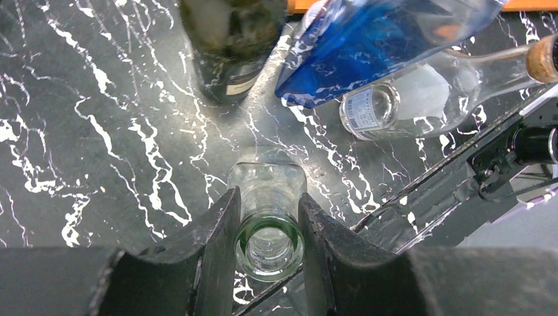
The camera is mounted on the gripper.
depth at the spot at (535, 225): 18.9 inches
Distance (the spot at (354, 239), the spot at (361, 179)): 13.6 inches
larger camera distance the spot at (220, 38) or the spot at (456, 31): the spot at (220, 38)
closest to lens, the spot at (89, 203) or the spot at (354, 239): the spot at (354, 239)
